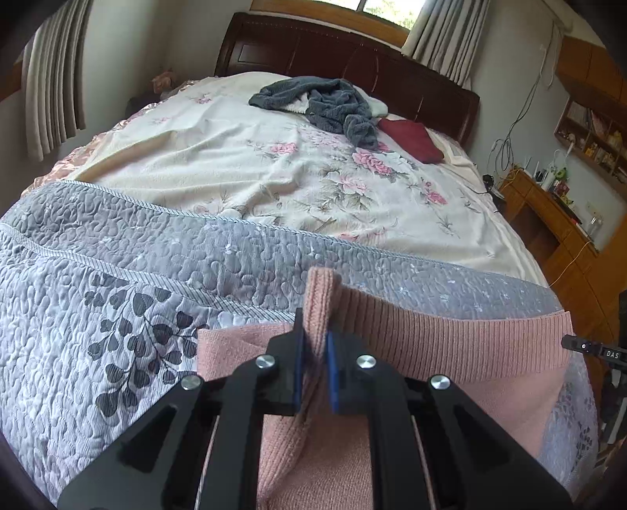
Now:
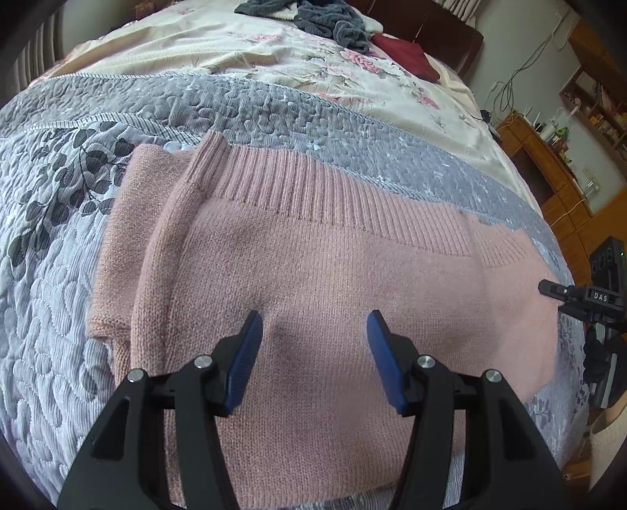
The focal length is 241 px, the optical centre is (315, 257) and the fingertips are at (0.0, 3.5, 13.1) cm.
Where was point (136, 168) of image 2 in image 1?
[208, 357]
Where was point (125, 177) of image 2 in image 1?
[199, 360]
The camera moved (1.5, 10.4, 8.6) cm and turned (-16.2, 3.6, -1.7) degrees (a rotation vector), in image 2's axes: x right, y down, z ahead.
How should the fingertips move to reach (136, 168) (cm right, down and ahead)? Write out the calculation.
Match in image 1: (208, 357)
Lens distortion: too large to triangulate
Depth by eye ≈ 14.0 cm
Right of the camera ≈ -13.9 cm
Down from the camera ≈ -6.9 cm
From the fingertips = (right, down, depth) - fingertips = (-13.9, -6.9, 14.0) - (0.0, 3.5, 13.1) = (-13.9, -10.4, 0.9) cm
Is that point where the fingertips would close? no
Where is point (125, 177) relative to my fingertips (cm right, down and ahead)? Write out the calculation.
Match in image 1: (199, 360)
Lens distortion: too large to triangulate
Depth by eye ≈ 13.6 cm
Right of the camera ≈ -14.7 cm
Down from the camera ≈ -6.2 cm
From the fingertips = (right, down, depth) - fingertips = (-14.7, -6.2, 13.6) - (0.0, 3.5, 13.1) = (-14.7, -9.7, 0.5) cm
Is that point where the fingertips would close? no
